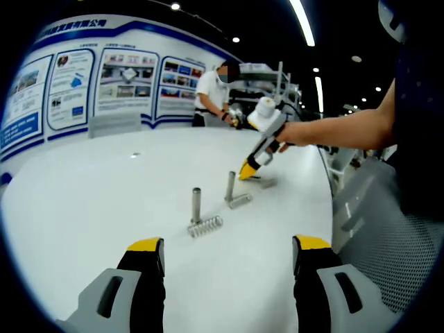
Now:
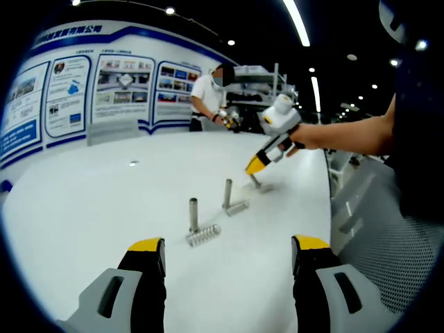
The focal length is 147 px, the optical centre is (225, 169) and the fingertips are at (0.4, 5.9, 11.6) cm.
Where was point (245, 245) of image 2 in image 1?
[247, 239]
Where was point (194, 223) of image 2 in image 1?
[196, 214]
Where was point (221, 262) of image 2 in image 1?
[223, 255]
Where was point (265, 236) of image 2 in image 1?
[267, 231]
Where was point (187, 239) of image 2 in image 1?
[189, 230]
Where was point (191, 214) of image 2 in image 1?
[193, 205]
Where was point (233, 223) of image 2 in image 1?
[235, 216]
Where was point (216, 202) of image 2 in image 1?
[218, 194]
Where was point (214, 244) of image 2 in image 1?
[216, 236]
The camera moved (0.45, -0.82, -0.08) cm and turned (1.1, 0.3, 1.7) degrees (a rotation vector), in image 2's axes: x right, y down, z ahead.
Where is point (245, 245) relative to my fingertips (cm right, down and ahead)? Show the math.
Same point in image 1: (247, 239)
Lens distortion: small
Without the rotation = (247, 239) rotated by (-1.1, -0.3, -1.7) degrees = (249, 242)
Disparity in x = 249 - 245 = 4 px, too small to triangulate
Depth: about 19.3 cm
Right of the camera: about 2.9 cm
Down from the camera: about 11.1 cm
Offset = (right, down, depth) - fingertips = (2.9, 11.1, 19.3) - (0.4, 5.9, 11.6) = (2.5, 5.2, 7.7) cm
Is that point where the fingertips would close? no
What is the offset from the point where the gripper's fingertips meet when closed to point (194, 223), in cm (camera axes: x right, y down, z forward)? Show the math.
Same point in image 1: (196, 214)
Lens distortion: small
Without the rotation = (196, 214) rotated by (-1.1, -0.3, -1.7) degrees = (196, 218)
Disparity in y = 218 - 223 = -5 px, too small to triangulate
Depth: about 20.0 cm
Right of the camera: about -4.5 cm
Down from the camera: about 7.8 cm
Offset = (right, down, depth) - fingertips = (-4.5, 7.8, 20.0) - (0.4, 5.9, 11.6) = (-4.9, 1.9, 8.4) cm
Is that point where the fingertips would close? no
